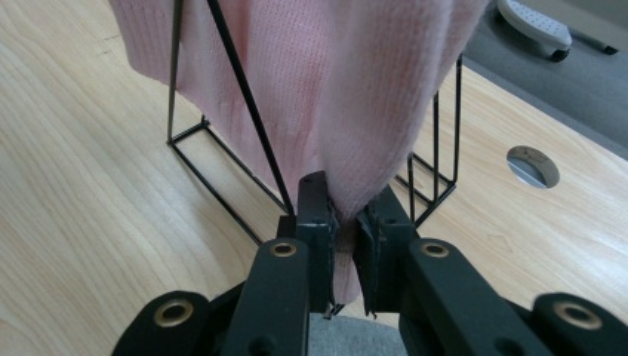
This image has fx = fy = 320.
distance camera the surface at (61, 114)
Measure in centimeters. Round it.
That's 28 centimeters.
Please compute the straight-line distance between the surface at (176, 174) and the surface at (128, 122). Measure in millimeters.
Close to 74 millimeters.
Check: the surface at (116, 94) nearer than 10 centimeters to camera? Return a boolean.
False
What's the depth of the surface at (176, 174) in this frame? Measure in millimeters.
I'd estimate 256 millimeters.
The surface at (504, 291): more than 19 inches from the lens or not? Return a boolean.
False
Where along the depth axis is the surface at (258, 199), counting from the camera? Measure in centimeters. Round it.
25 centimeters, roughly.
